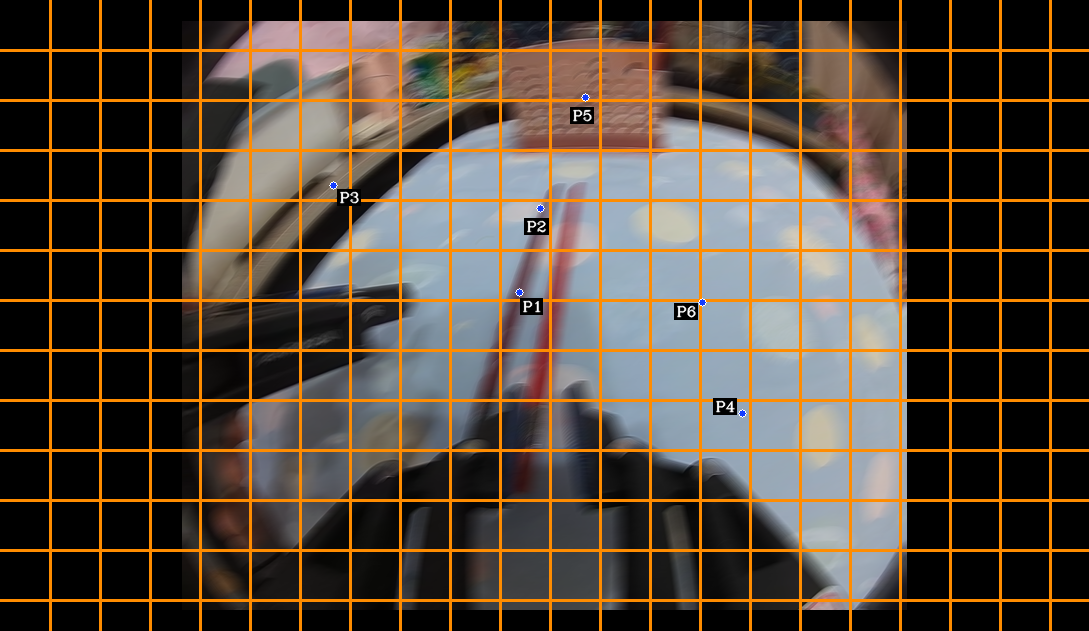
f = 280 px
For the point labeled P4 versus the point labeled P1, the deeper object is the point labeled P1.
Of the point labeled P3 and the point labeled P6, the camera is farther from the point labeled P3.
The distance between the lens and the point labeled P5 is 23.3cm.
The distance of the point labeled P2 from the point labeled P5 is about 16.2cm.
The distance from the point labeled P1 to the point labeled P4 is 14.1cm.
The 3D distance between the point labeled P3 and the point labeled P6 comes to 41.8cm.
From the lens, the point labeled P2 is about 22.0cm away.
